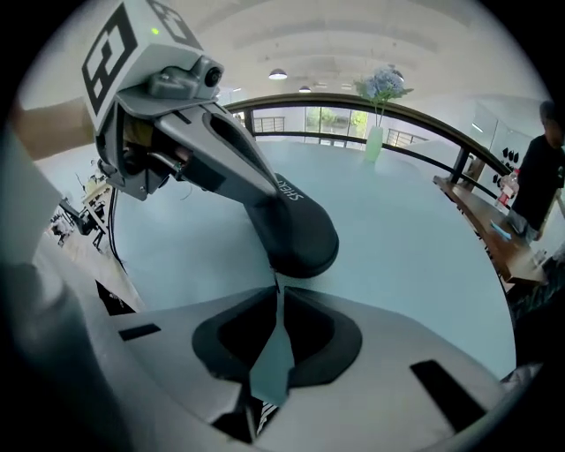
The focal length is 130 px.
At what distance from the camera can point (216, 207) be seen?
208 mm

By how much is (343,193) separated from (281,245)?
0.195 metres

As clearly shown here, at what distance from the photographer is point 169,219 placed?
0.190 meters

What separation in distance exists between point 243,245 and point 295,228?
0.077 m

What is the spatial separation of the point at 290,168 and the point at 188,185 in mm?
266

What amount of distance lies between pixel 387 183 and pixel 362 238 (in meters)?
0.234

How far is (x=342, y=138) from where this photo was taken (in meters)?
0.650

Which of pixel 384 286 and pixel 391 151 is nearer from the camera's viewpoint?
pixel 384 286

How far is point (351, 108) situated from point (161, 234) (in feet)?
2.867

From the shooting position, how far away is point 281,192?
0.405 ft

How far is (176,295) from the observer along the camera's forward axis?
0.334 feet

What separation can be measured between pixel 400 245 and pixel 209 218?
0.889 feet

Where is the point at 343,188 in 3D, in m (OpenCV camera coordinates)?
(0.123, -0.067, 0.253)

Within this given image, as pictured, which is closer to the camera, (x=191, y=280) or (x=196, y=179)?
(x=196, y=179)

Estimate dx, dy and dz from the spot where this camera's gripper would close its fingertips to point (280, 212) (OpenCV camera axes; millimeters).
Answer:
(5, -61, 3)

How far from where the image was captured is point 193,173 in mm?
75

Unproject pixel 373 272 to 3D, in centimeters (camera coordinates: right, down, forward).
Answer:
(9.5, 5.4, 12.0)

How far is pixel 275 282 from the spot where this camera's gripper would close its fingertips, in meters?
0.010

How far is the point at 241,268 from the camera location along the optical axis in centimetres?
12.8

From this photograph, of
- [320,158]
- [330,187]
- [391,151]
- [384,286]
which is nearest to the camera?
[384,286]

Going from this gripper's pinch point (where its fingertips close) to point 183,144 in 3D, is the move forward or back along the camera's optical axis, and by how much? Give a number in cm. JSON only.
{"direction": "back", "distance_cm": 4.6}

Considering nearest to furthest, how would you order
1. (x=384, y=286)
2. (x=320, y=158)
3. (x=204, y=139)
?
(x=204, y=139)
(x=384, y=286)
(x=320, y=158)

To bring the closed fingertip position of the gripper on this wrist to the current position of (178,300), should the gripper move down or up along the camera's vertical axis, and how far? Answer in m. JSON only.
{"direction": "down", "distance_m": 0.024}

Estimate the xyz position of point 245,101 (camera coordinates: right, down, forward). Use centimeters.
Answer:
(-24.1, -77.5, 67.7)

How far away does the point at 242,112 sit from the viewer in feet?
2.386

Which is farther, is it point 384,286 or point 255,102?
point 255,102

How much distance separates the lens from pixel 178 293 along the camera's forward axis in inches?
4.08
